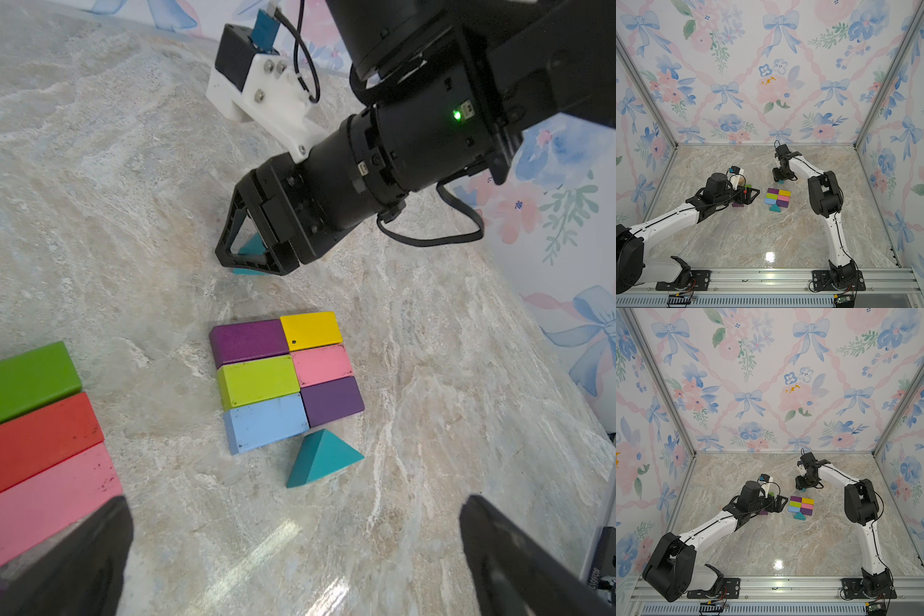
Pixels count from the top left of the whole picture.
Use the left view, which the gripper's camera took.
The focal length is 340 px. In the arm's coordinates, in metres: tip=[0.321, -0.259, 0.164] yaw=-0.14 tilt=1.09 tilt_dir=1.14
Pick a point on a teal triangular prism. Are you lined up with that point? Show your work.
Teal triangular prism: pixel (320, 459)
Going straight down, the gripper lands at: (178, 523)
Offset right in the image ≈ 0.087 m
Offset up in the image ≈ 0.037 m
Image right, in the arm's axes = (cos(yaw), sin(yaw)) = (cos(-0.14), sin(-0.14)) = (0.990, -0.140)
Image up, in the arm's axes = (-sin(yaw), cos(yaw)) = (0.140, 0.990)
Move = offset right × image right + offset up × image up = 0.087 × (0.990, -0.140) + 0.037 × (0.140, 0.990) = (0.091, 0.024) m
Goal = tip + move = (0.321, -0.259) + (0.091, 0.024) = (0.412, -0.235) m
Distance to move = √(0.091² + 0.024²) = 0.094 m
Lined up (within 0.02 m)? 0.094 ≥ 0.02, so no
